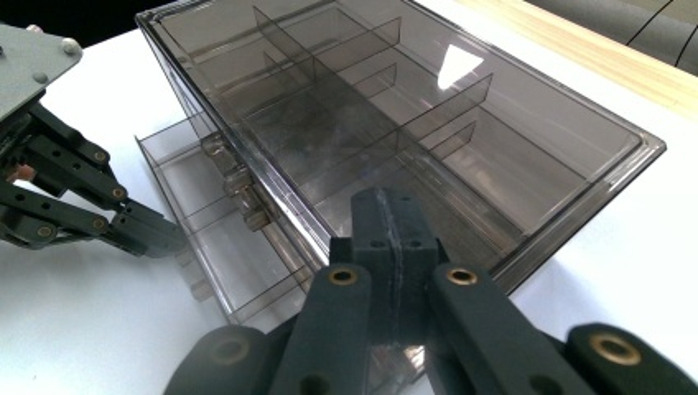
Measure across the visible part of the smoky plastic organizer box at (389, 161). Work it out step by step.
True span ≈ 30.4 cm
Edges: (152, 164), (654, 158)
Span in the image = sqrt((654 - 152)^2 + (164 - 158)^2) = 502 px
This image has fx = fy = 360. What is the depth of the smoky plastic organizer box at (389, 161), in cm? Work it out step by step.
Depth = focal length * true span / span in the image = 360 * 30.4 / 502 = 21.8 cm
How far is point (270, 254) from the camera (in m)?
0.23
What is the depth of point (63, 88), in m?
0.34
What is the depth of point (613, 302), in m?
0.20
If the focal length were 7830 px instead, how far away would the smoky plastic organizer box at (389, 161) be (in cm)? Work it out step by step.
Depth = focal length * true span / span in the image = 7830 * 30.4 / 502 = 474.2 cm
